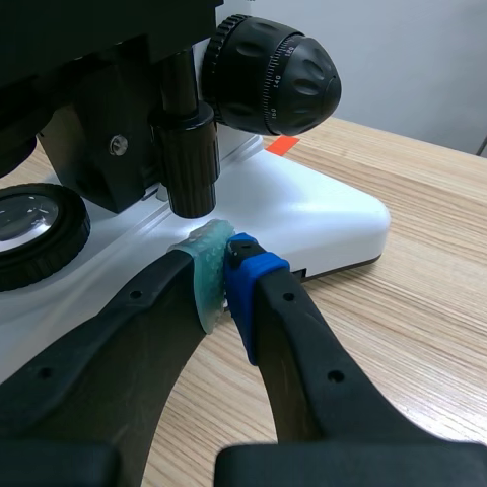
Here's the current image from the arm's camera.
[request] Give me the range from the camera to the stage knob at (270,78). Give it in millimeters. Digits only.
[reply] 178
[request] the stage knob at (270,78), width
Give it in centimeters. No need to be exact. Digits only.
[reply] 7
